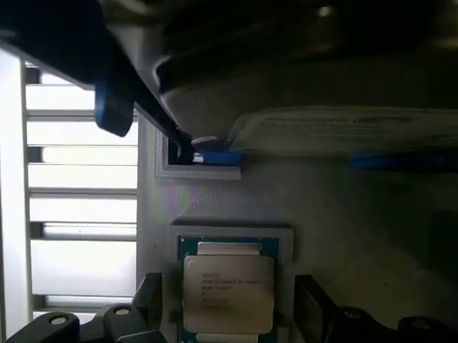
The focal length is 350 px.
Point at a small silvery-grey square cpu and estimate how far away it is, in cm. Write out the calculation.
Pixel: (228, 288)
Edges: (183, 294), (274, 294)
Size in pixels = 274 - 183 = 91 px
Actual size ~ 4.1 cm
Depth = focal length * actual size / size in pixels = 350 * 4.1 / 91 = 15.8 cm
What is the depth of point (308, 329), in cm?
12.5
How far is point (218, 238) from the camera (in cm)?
16.1
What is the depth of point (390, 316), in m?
0.170
